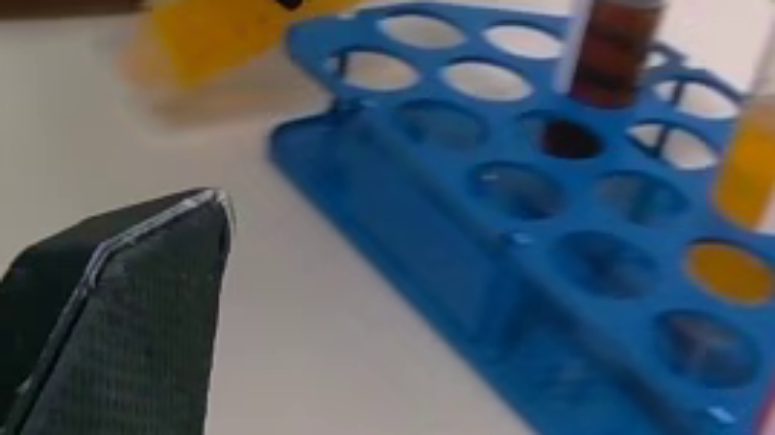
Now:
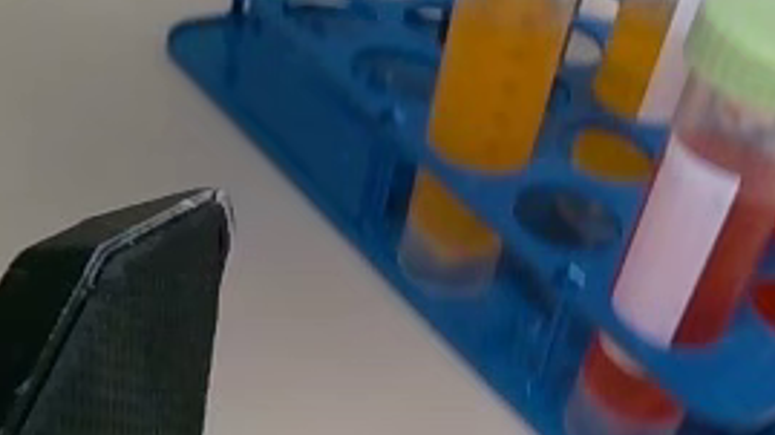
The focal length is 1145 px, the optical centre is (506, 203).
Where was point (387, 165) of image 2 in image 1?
[509, 287]
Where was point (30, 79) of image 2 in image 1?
[134, 187]
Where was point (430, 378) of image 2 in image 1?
out of view
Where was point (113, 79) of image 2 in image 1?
[216, 184]
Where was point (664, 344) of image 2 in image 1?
out of view
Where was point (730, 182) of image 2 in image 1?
out of view
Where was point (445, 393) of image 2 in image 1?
out of view
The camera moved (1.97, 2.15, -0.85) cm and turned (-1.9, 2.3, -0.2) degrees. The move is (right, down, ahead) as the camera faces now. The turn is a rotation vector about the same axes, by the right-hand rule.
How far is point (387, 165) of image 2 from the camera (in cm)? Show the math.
Match in image 1: (509, 287)
Lens distortion: small
Corrected for the turn = (509, 287) rotated by (1.9, -2.3, 0.2) degrees = (463, 249)
Parallax in y = 249 − 165 = 84 px
Pixels from centre = 249 − 203 = 46 px
Depth = (focal length × move down − pixels from centre × move ahead) / parallax = (1145 × 2.15 − 46 × (-0.85)) / 84 = (2461.75 − (-39.1)) / 84 = 2500.85 / 84 = 29.8 cm
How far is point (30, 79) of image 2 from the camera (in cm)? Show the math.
Match in image 1: (134, 187)
Lens distortion: small
Corrected for the turn = (134, 187) rotated by (1.9, -2.3, 0.2) degrees = (82, 147)
Parallax in y = 147 − 79 = 68 px
Pixels from centre = 147 − 203 = -56 px
Depth = (focal length × move down − pixels from centre × move ahead) / parallax = (1145 × 2.15 − (-56) × (-0.85)) / 68 = (2461.75 − 47.6) / 68 = 2414.15 / 68 = 35.5 cm
